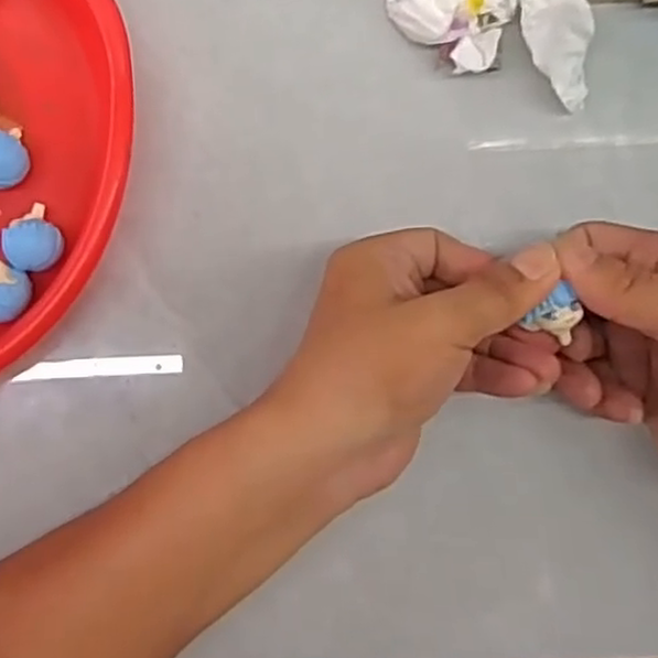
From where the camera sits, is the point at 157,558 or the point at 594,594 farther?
the point at 594,594

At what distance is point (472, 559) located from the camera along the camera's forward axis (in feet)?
1.259

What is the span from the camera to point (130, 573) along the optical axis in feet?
0.944

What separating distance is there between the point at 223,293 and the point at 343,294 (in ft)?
0.266

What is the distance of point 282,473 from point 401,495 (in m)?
0.104

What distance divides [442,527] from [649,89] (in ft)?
0.781

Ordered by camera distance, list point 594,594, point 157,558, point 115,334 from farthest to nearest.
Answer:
point 594,594, point 115,334, point 157,558

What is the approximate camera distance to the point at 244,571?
310 mm

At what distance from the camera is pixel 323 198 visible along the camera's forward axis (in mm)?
383

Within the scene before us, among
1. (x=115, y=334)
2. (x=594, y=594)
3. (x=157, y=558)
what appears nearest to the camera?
(x=157, y=558)

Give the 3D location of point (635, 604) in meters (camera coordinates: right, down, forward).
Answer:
(0.140, 0.129, 0.407)

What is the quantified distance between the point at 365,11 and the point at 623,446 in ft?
0.802

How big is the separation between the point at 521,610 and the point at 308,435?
165mm

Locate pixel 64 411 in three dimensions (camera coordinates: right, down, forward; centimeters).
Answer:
(-12.8, 4.0, 35.9)

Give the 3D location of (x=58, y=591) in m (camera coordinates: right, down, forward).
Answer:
(-0.104, 0.101, 0.289)

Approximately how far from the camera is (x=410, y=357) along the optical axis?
28.9cm

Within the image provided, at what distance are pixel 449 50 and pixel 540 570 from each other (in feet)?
0.824

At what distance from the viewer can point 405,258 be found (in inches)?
13.33

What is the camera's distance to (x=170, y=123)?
0.371m

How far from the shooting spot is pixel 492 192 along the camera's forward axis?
1.311 feet

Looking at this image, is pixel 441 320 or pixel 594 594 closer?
pixel 441 320

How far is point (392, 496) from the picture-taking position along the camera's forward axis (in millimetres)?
380

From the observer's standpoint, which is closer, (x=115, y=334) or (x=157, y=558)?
(x=157, y=558)
